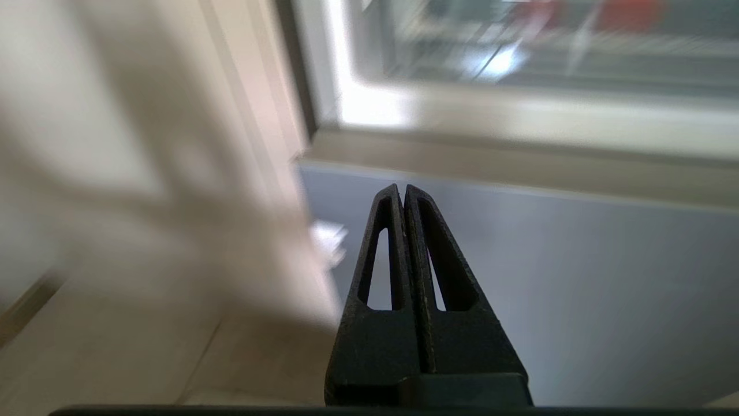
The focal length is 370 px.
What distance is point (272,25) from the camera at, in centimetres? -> 36.8
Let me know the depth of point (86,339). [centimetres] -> 109.1
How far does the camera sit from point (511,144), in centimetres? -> 37.7
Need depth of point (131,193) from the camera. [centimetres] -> 67.8
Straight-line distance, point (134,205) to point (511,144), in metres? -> 0.689
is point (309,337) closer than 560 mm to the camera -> No.
